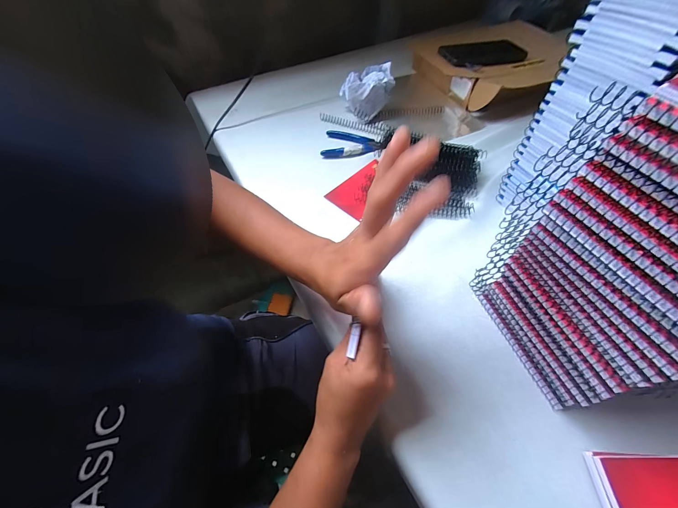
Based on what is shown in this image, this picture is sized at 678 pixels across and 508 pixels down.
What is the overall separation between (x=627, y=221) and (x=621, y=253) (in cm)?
2.1

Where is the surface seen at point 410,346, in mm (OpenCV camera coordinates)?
(79, 103, 319)

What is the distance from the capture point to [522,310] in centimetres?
29.4

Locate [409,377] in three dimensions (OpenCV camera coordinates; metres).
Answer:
(0.074, 0.129, 0.301)

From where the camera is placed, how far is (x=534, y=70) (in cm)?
57.0

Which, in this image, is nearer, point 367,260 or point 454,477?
point 367,260

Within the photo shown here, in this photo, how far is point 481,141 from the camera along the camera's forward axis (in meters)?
0.546

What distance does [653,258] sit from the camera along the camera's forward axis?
17.4 cm

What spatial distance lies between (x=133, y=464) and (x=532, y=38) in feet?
3.098

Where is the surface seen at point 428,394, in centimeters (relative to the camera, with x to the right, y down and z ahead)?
(9.1, 14.3, 29.1)

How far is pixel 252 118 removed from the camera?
588 mm

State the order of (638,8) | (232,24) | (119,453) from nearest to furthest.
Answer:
1. (119,453)
2. (638,8)
3. (232,24)

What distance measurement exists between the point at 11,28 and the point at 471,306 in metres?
0.923

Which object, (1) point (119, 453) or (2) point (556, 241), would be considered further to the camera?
(2) point (556, 241)

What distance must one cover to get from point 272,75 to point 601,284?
0.754 m

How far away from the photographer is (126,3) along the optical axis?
0.592m

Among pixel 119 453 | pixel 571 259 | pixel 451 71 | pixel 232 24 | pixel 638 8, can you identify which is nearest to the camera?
pixel 119 453

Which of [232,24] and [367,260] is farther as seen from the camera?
[232,24]

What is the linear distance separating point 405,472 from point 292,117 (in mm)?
609

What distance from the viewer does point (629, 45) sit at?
0.258m

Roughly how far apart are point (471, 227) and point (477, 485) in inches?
11.91

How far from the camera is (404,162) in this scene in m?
0.167

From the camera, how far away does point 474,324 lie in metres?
0.337
